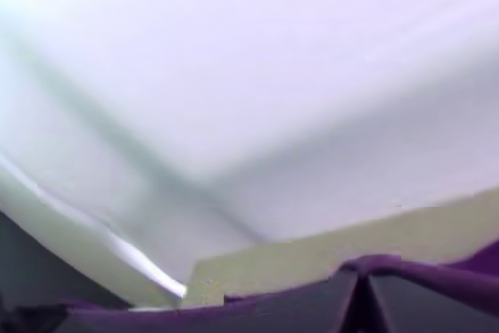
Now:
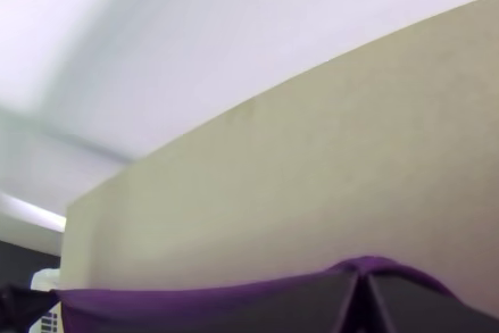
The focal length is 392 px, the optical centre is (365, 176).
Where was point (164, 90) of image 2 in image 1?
[327, 194]
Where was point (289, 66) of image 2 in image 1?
[423, 196]
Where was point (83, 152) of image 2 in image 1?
[226, 224]
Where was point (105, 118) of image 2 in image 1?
[265, 203]
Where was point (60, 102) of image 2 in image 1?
[233, 181]
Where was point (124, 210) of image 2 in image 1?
[273, 273]
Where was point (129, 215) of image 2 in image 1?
[279, 276]
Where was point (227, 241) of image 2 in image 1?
hidden
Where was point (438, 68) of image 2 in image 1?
out of view
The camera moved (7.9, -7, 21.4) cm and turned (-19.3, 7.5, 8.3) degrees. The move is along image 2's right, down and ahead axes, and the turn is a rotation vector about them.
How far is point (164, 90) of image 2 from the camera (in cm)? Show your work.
Same point in image 1: (327, 194)
Lens distortion: too large to triangulate
Depth ~ 41.6 cm
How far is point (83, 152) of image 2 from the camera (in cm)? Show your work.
Same point in image 1: (226, 224)
Lens distortion: too large to triangulate
Depth ~ 54.0 cm
